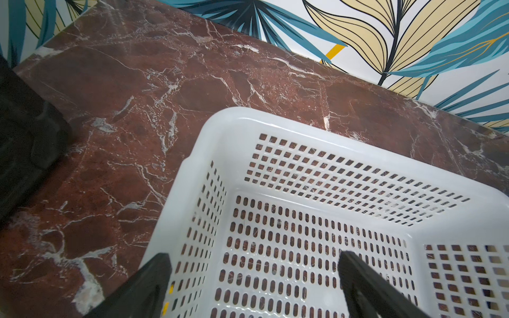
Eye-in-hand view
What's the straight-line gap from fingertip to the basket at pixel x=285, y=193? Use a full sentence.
From the fingertips, the distance to the basket at pixel x=285, y=193 comes to 14.2 centimetres.
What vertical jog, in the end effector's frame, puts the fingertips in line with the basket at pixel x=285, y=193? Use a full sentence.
In the gripper's own frame, the vertical correction needed to align with the basket at pixel x=285, y=193 is 5.5 centimetres down.
